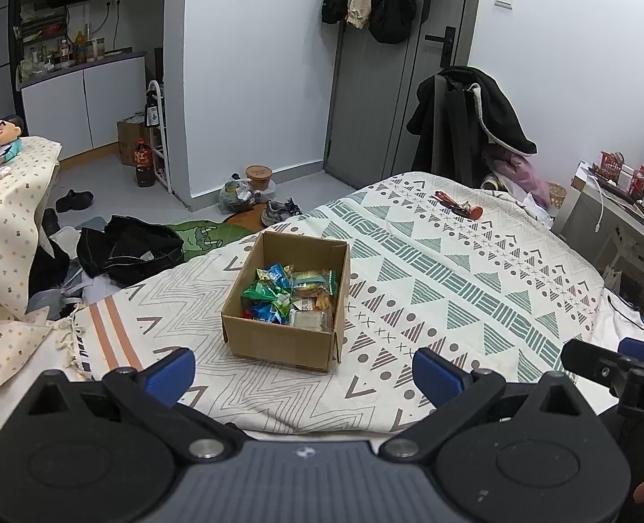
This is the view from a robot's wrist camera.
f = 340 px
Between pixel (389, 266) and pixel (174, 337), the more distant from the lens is pixel (389, 266).
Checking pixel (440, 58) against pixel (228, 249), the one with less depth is pixel (228, 249).
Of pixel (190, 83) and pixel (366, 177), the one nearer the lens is pixel (190, 83).
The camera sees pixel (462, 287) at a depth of 0.64 m.
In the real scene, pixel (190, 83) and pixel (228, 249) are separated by 1.03 m, point to point.
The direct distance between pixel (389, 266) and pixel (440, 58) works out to 1.21 m.
